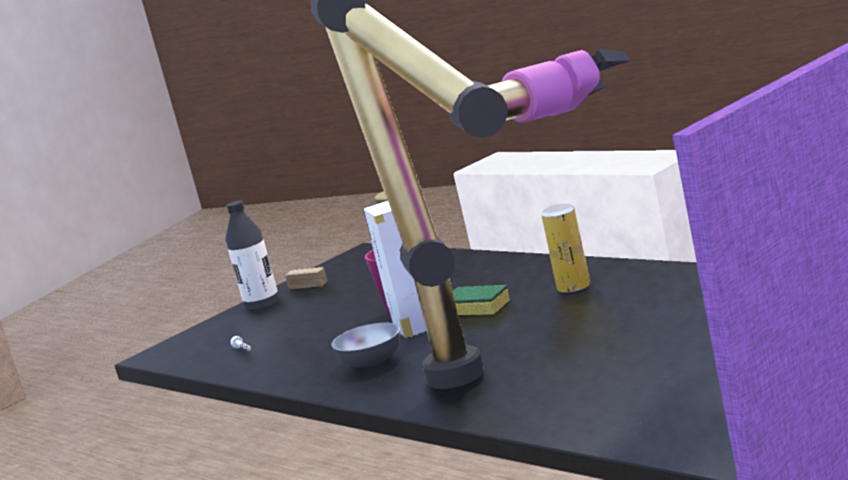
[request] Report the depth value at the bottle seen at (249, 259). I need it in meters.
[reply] 2.45
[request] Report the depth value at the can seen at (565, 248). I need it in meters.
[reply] 2.13
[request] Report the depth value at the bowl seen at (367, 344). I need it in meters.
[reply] 2.11
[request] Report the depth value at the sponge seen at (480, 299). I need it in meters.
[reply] 2.15
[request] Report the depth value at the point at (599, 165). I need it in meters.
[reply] 3.54
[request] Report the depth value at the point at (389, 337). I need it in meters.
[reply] 2.10
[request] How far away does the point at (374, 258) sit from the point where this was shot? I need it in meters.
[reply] 2.26
